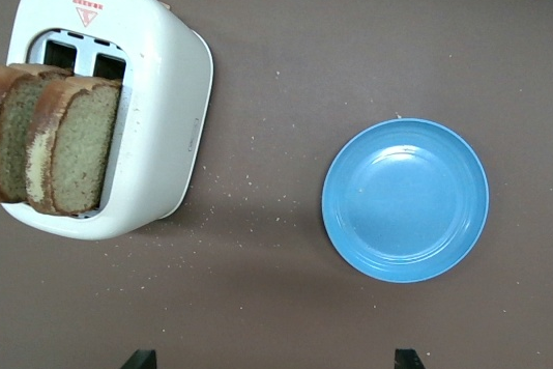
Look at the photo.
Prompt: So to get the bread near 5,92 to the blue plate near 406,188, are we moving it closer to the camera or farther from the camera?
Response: Farther.

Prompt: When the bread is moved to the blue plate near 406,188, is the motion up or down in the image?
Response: Down.

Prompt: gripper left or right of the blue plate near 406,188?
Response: Left.

